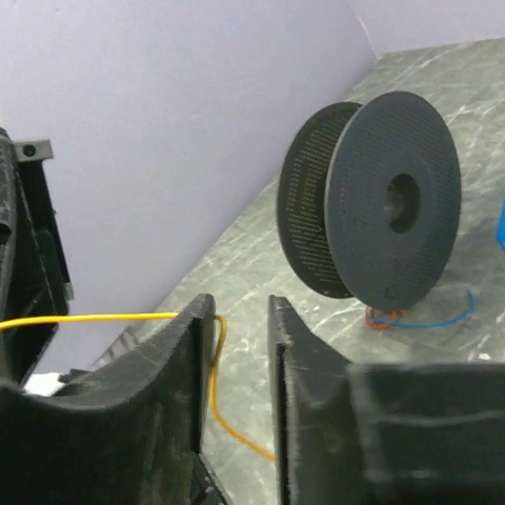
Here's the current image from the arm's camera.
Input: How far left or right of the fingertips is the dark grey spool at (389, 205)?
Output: Right: 126 millimeters.
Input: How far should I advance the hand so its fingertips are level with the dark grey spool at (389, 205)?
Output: 222 millimeters.
